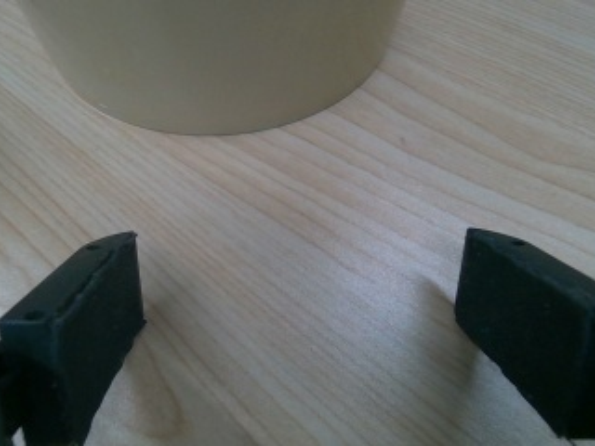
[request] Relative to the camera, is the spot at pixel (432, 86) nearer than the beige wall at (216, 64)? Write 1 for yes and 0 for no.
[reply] 0
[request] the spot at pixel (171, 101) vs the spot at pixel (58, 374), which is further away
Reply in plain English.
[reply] Comparing the spot at pixel (171, 101) with the spot at pixel (58, 374), the object at greater depth is the spot at pixel (171, 101).
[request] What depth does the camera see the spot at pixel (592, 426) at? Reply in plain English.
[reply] The scene depth at the spot at pixel (592, 426) is 6.9 centimeters.
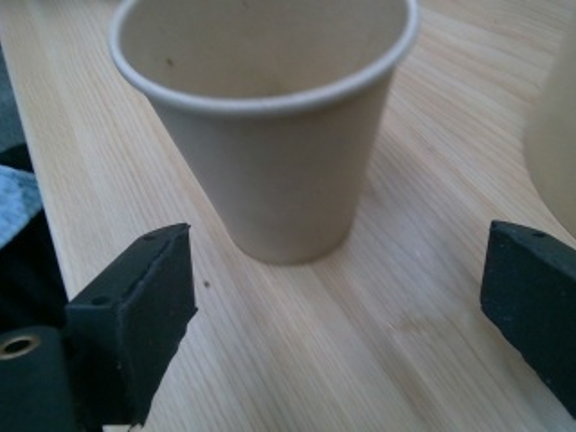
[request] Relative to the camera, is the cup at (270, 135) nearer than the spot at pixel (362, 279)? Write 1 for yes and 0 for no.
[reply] 1
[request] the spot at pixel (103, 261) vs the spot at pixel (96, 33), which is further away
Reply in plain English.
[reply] Comparing the spot at pixel (103, 261) with the spot at pixel (96, 33), the object at greater depth is the spot at pixel (96, 33).
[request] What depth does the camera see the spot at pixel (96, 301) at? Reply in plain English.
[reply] The scene depth at the spot at pixel (96, 301) is 6.4 centimeters.
